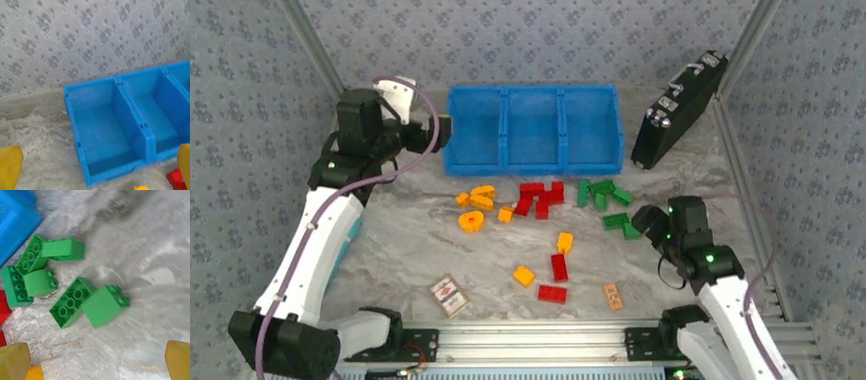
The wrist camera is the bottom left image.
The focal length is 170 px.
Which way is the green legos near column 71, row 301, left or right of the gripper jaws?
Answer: I'd say left.
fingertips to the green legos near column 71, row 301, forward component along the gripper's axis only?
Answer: 120 millimeters or so.
